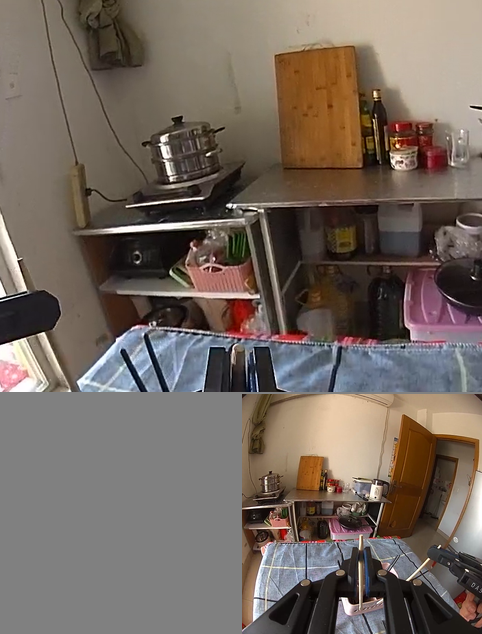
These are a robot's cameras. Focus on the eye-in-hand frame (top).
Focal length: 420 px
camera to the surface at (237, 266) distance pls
approximately 132.7 centimetres
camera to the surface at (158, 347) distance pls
approximately 62.9 centimetres
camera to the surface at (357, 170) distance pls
approximately 142.8 centimetres
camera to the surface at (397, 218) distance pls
approximately 140.4 centimetres
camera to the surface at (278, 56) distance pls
approximately 151.9 centimetres
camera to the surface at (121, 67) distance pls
approximately 174.1 centimetres
